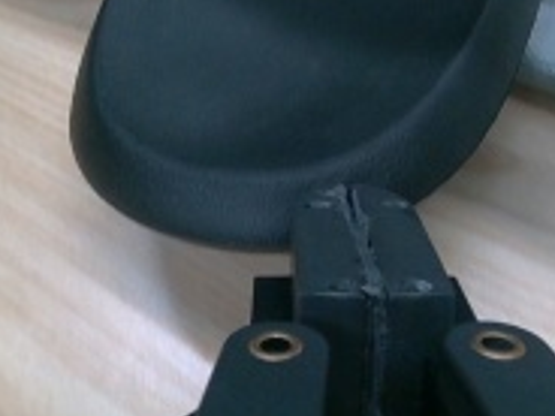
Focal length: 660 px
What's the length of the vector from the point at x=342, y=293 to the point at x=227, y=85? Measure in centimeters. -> 6
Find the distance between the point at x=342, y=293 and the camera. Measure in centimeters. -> 8
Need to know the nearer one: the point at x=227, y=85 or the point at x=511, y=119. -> point at x=227, y=85
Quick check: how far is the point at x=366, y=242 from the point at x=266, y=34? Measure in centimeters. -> 6
